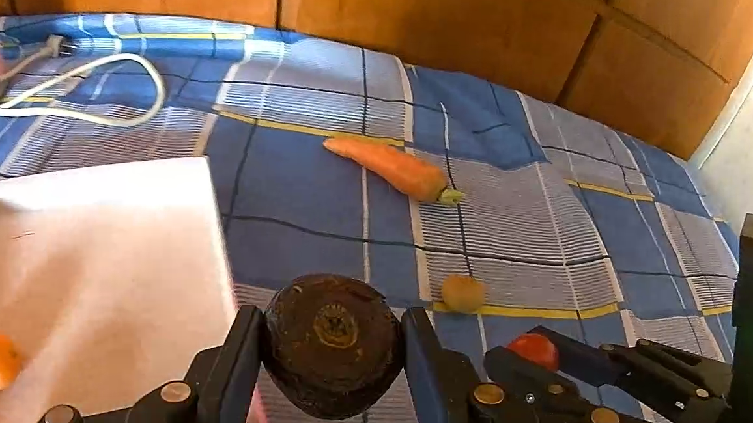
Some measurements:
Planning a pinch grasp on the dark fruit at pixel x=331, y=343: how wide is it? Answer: ~39 mm.
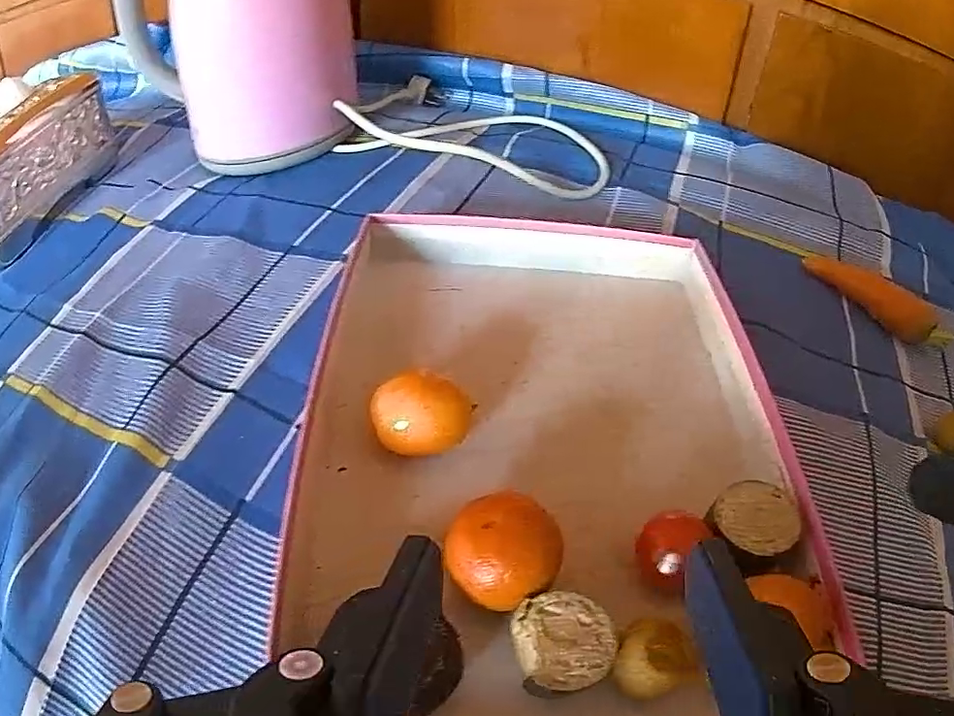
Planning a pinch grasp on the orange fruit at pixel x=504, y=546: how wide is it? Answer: ~37 mm.
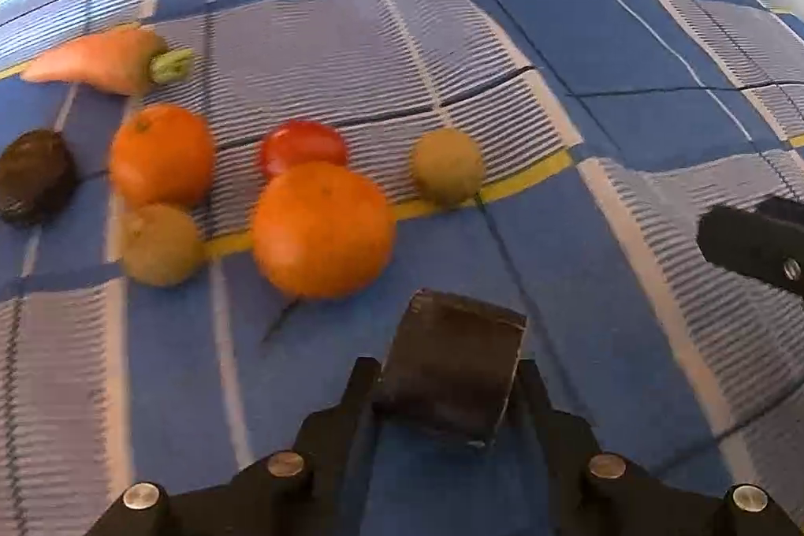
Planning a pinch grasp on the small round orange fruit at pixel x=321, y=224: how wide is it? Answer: ~39 mm.
